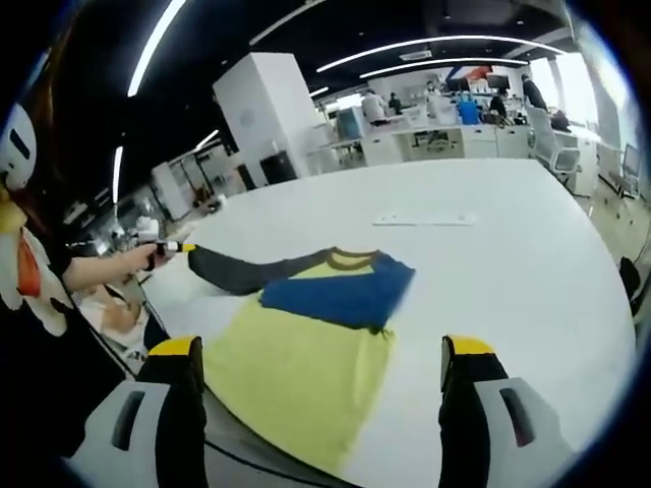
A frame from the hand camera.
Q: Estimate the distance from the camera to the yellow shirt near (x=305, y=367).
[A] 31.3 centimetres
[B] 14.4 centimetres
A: [A]
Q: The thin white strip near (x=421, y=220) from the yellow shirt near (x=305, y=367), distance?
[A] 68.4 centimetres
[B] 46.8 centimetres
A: [B]
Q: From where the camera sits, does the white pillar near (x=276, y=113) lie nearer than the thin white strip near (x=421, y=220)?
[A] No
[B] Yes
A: [A]
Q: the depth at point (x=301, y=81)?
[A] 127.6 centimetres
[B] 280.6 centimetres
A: [B]
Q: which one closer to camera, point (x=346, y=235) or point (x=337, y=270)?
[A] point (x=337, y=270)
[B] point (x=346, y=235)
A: [A]
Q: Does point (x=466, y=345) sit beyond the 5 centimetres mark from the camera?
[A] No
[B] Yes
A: [B]
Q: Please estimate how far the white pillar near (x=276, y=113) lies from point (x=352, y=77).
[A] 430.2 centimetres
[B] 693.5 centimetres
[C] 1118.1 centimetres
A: [A]
